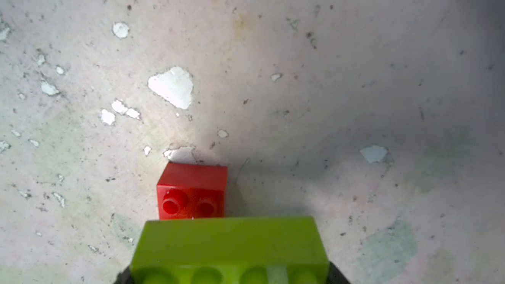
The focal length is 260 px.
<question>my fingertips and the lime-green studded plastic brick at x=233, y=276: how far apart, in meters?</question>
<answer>0.014 meters</answer>
